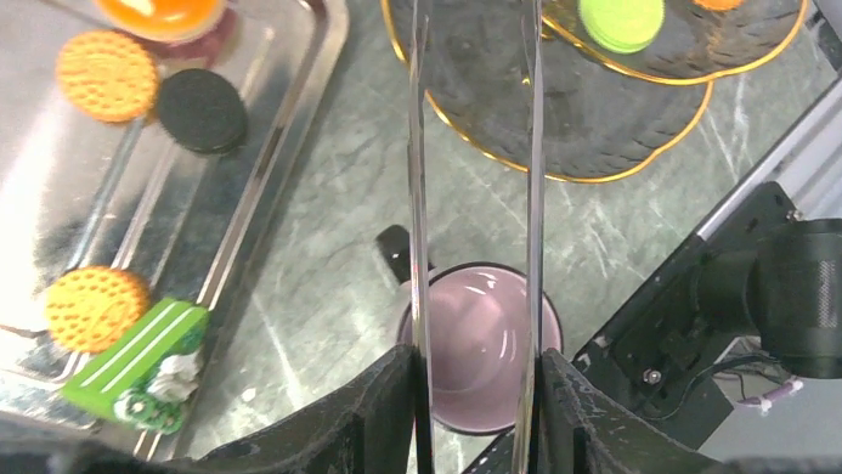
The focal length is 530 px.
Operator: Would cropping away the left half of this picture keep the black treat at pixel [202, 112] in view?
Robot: no
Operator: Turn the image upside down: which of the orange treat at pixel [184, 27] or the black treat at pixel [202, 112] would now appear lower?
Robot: the orange treat
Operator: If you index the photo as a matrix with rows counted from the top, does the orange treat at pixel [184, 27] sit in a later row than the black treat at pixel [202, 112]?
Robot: no
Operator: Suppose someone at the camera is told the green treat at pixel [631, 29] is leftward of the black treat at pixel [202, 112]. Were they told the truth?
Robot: no
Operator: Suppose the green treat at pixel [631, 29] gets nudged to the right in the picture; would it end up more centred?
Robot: no
